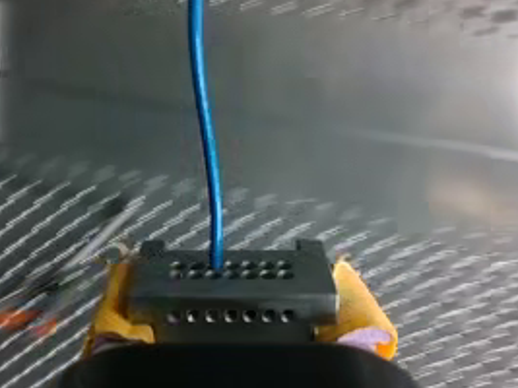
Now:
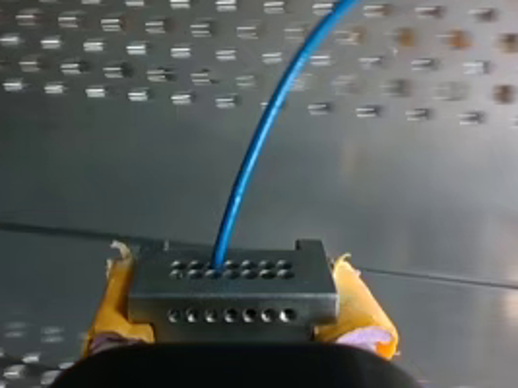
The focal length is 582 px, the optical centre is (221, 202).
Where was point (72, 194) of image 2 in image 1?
[133, 69]
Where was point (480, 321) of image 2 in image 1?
[407, 171]
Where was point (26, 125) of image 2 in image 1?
[104, 15]
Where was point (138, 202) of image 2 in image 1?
[181, 77]
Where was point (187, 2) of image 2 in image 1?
out of view
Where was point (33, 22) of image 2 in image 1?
out of view
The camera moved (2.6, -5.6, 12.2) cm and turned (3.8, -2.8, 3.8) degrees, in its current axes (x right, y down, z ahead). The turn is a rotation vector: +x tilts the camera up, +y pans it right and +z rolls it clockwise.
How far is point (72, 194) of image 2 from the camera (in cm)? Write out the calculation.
Match in image 1: (133, 69)
Lens distortion: small
Without the rotation = (133, 69) rotated by (-3.8, 2.8, -3.8) degrees = (156, 115)
Shift in x = 156 − 72 = 84 px
Pixels from centre = 156 − 221 = -65 px
Depth = (focal length × move right − pixels from centre × move ahead) ÷ shift = (582 × 2.6 − (-65) × 12.2) ÷ 84 = (1513.2 − (-793)) ÷ 84 = 2306.2 ÷ 84 = 27.5 cm
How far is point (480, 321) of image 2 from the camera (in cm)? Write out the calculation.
Match in image 1: (407, 171)
Lens distortion: small
Without the rotation = (407, 171) rotated by (-3.8, 2.8, -3.8) degrees = (437, 196)
Shift in y = 196 − 321 = -125 px
Pixels from centre = 196 − 202 = -6 px
Depth = (focal length × move down − pixels from centre × move ahead) ÷ shift = (582 × (-5.6) − (-6) × 12.2) ÷ (-125) = (-3259.2 − (-73.2)) ÷ (-125) = -3186 ÷ (-125) = 25.5 cm
